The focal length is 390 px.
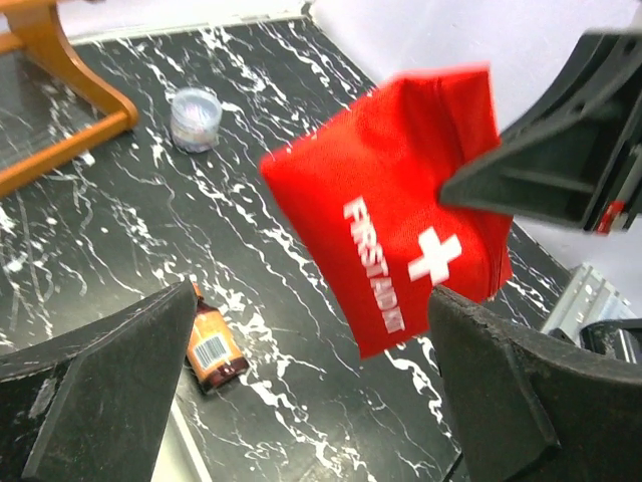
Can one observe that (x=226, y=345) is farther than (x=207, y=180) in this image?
No

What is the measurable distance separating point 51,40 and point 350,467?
56.0cm

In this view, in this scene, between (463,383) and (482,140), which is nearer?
(463,383)

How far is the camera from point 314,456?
361mm

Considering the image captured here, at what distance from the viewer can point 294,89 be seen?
64.8 centimetres

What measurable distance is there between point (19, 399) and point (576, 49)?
0.28 m

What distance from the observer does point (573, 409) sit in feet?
0.21

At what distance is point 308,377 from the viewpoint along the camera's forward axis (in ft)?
1.31

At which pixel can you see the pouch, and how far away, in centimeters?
(391, 191), 21.6 centimeters

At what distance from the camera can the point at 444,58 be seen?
27.29 inches

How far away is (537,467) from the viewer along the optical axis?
0.251ft

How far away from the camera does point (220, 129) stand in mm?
541

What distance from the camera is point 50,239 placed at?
37.9 cm

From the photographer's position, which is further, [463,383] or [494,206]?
[494,206]

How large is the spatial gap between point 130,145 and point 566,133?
1.471 feet

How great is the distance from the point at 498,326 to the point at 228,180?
440 mm

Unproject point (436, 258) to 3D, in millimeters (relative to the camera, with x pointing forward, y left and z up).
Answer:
(236, -74, -9)

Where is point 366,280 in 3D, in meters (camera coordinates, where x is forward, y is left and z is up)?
(0.234, -0.031, -0.022)
